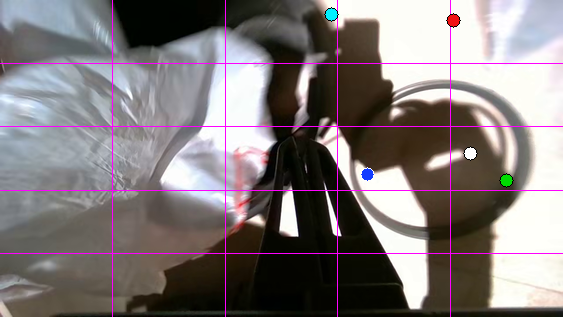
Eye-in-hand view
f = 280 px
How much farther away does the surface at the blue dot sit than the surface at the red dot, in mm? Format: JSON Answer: {"result_mm": 88}
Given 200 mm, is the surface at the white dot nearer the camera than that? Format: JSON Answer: {"result": false}
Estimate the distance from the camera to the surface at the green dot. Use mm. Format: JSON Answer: {"result_mm": 424}
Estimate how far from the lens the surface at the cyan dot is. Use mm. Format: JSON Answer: {"result_mm": 425}
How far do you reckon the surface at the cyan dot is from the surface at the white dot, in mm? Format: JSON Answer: {"result_mm": 297}
